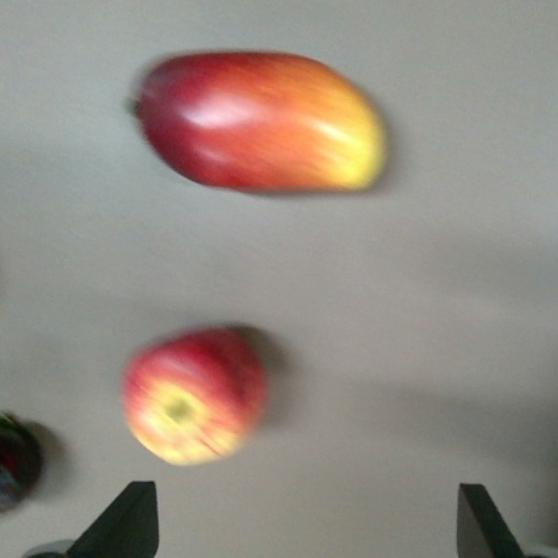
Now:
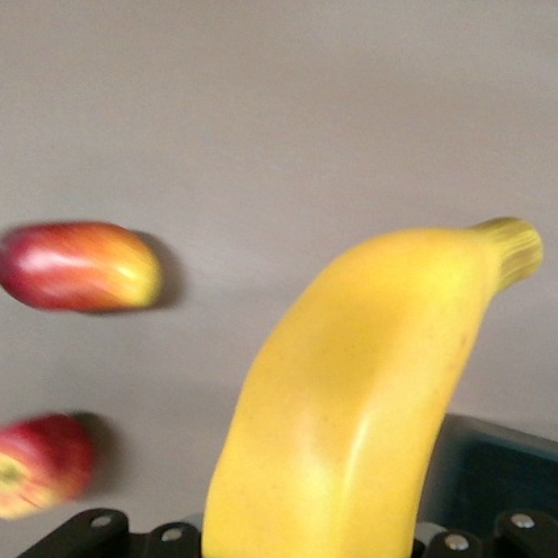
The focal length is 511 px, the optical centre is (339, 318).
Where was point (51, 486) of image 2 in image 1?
[235, 429]
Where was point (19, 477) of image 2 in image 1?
[194, 415]
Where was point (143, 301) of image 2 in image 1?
[358, 182]
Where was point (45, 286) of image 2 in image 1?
[229, 151]
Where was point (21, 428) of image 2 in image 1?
[194, 352]
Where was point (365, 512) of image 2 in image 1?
moved
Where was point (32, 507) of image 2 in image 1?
[210, 453]
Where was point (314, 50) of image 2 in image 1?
out of view
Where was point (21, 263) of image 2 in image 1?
[196, 112]
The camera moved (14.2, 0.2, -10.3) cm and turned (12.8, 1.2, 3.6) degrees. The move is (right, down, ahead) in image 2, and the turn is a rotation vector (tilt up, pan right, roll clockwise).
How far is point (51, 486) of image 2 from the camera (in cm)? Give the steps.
Match in image 1: (235, 429)
Lens distortion: small
With the camera's turn undone = (235, 429) rotated by (-12.8, -1.2, -3.6) degrees = (227, 565)
Shift in x = 227 - 51 = 176 px
Pixels from centre = 227 - 339 = -112 px
Depth = (focal length * move right - pixels from centre * move ahead) / shift = (511 * 14.2 - (-112) * (-10.3)) / 176 = (7256.2 - 1153.6) / 176 = 6102.6 / 176 = 34.7 cm
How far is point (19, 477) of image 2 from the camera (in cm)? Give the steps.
Match in image 1: (194, 415)
Lens distortion: small
With the camera's turn undone = (194, 415) rotated by (-12.8, -1.2, -3.6) degrees = (182, 552)
Shift in x = 182 - 19 = 163 px
Pixels from centre = 182 - 339 = -157 px
Depth = (focal length * move right - pixels from centre * move ahead) / shift = (511 * 14.2 - (-157) * (-10.3)) / 163 = (7256.2 - 1617.1) / 163 = 5639.1 / 163 = 34.6 cm
